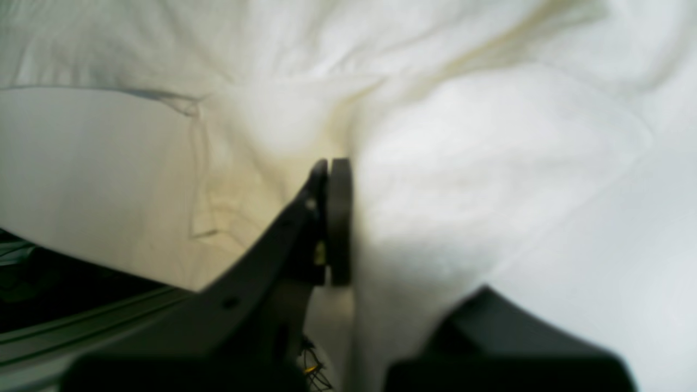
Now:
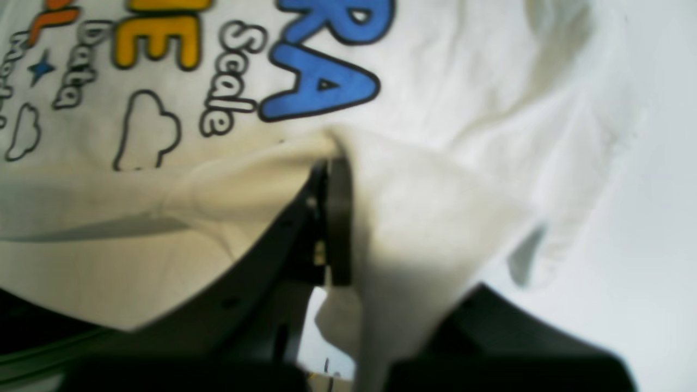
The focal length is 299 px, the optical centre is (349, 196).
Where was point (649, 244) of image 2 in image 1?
out of view
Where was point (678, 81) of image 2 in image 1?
out of view
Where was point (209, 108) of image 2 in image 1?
moved
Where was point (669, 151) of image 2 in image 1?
out of view
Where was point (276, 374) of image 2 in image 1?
on the gripper
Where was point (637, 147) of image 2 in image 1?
out of view
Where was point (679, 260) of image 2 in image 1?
out of view
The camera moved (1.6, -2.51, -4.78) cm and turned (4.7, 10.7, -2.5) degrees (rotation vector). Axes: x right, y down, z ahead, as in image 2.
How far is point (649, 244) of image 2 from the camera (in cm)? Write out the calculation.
In image 1: out of view, so can't triangulate
Depth by eye ≈ 14.5 cm
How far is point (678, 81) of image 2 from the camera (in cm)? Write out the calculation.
In image 1: out of view, so can't triangulate
Depth by eye ≈ 15.1 cm
